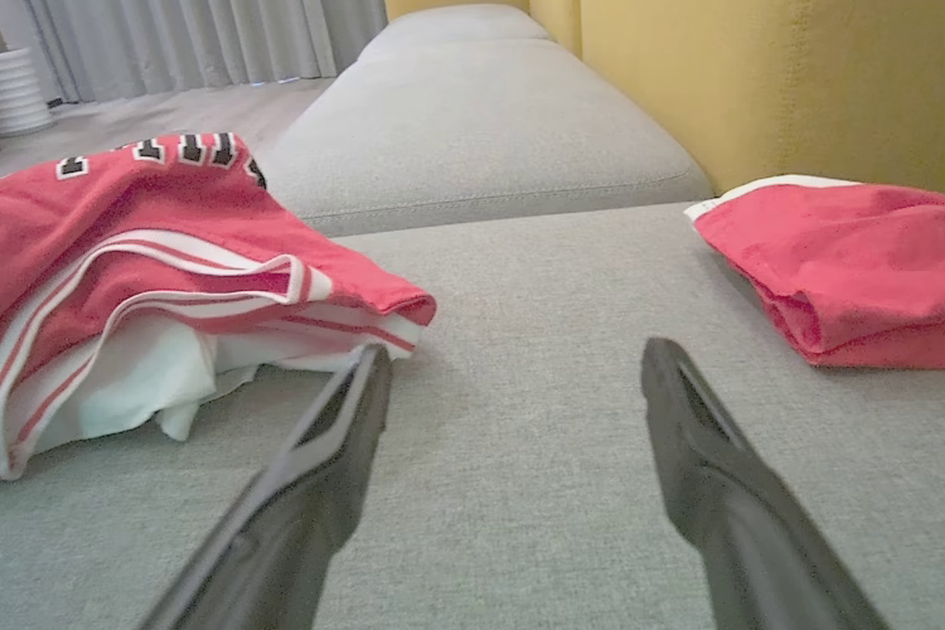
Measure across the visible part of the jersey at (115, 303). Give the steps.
True span: about 12.0 cm
Edges: (74, 158), (148, 420)
Span in pixels = sqrt((148 - 74)^2 + (420 - 158)^2) = 272 px
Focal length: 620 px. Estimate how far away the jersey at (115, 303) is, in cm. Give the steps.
Depth = focal length * true span / span in pixels = 620 * 12.0 / 272 = 27.4 cm
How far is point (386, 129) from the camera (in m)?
0.768
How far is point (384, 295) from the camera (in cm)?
26.4
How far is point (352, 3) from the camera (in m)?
3.410
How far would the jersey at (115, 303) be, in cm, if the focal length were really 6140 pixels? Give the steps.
Depth = focal length * true span / span in pixels = 6140 * 12.0 / 272 = 270.9 cm
